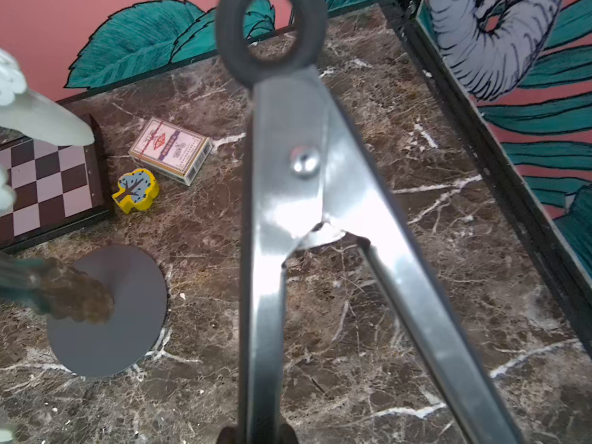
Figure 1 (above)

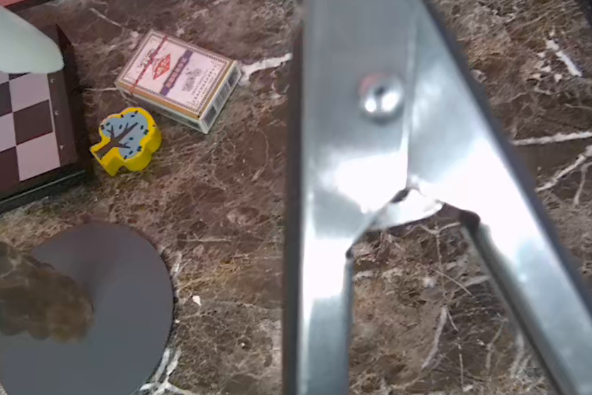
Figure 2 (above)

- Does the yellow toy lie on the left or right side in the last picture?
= left
